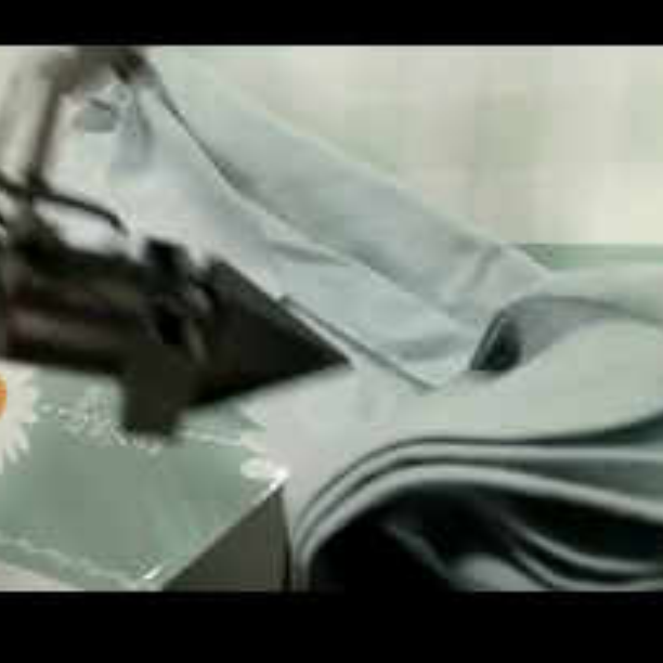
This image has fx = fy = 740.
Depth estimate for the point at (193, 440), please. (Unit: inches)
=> 20.2 inches
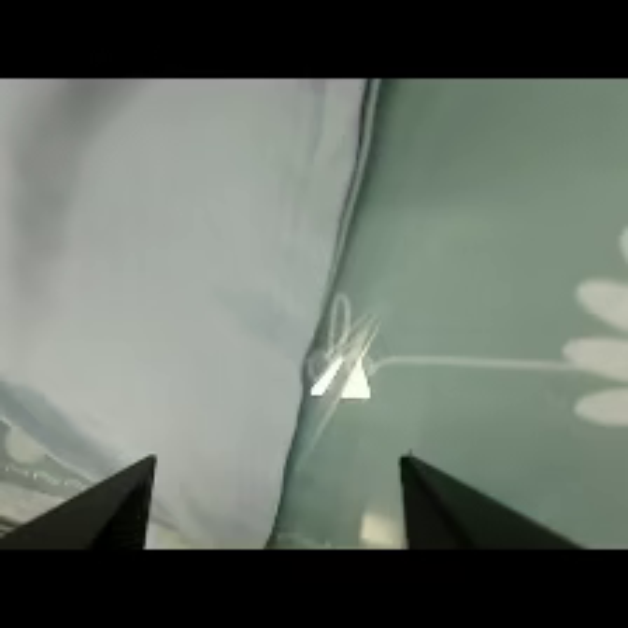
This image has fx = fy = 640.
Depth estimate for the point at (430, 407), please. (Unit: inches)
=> 10.0 inches
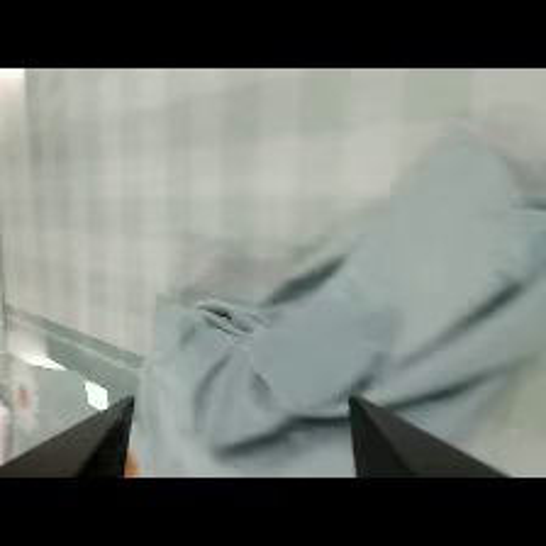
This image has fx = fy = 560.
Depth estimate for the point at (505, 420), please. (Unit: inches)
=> 11.5 inches
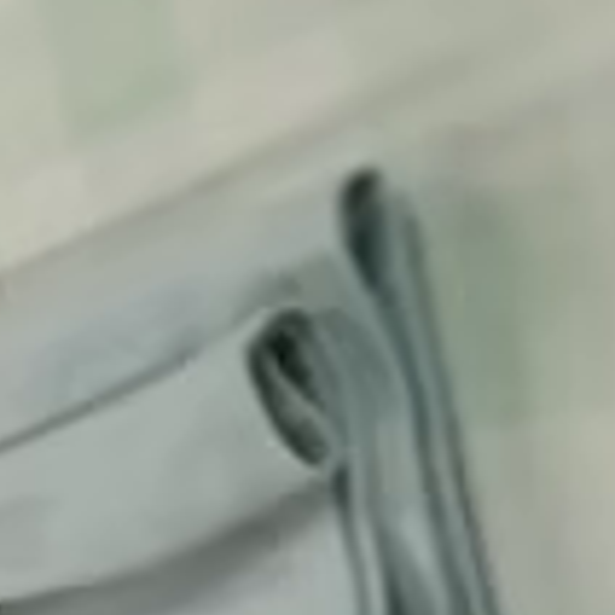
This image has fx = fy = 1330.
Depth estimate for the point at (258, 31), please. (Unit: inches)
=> 10.3 inches
